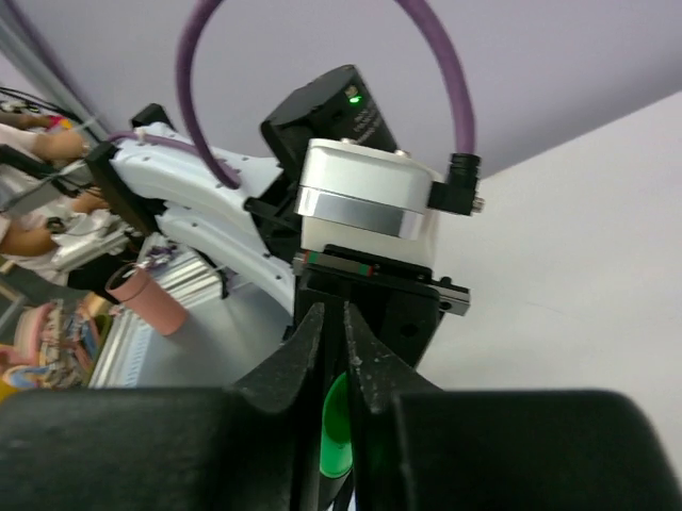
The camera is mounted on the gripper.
the point at (111, 203) depth (from camera) ... 44.1 centimetres
the point at (161, 246) depth ... 101.7 centimetres
viewer distance to the point at (41, 312) ... 136.3 centimetres
depth order the point at (64, 214) vs the point at (564, 229) - farther ... the point at (64, 214)
viewer distance to the point at (220, 280) ... 81.8 centimetres
the point at (646, 361) depth ... 39.0 centimetres
